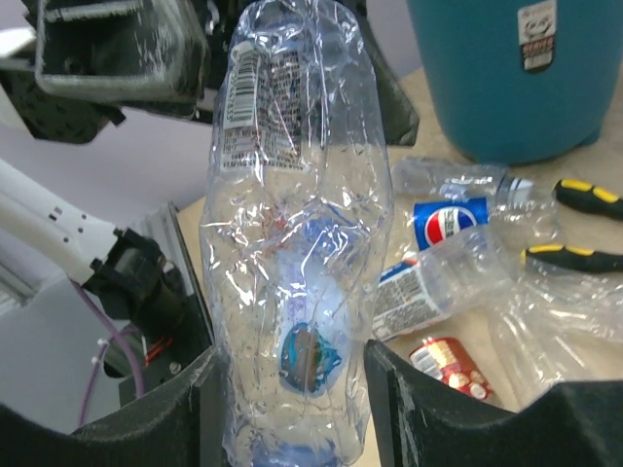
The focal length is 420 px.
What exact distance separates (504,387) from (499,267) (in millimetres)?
108

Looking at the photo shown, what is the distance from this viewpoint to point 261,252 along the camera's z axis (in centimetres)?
13.2

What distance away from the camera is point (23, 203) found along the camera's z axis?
406 millimetres

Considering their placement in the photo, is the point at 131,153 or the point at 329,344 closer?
the point at 329,344

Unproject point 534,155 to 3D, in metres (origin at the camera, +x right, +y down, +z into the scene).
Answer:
(0.250, -0.088, 0.481)

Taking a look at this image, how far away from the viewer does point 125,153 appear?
0.632 m

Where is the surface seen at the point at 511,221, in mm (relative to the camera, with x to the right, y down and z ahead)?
(208, -13, 446)

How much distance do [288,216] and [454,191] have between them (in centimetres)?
37.6

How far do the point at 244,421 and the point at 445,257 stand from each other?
311mm

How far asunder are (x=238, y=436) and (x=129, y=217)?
655 millimetres

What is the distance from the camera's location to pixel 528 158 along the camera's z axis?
485 millimetres

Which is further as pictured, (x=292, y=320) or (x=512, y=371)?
(x=512, y=371)

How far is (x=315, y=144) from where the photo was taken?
0.468ft

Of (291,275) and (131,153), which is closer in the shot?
(291,275)

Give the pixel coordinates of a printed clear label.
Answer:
(293, 195)

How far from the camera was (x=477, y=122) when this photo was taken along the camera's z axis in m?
0.473

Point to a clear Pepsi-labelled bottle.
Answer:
(450, 222)

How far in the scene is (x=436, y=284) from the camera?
0.389 meters

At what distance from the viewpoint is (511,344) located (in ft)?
1.274
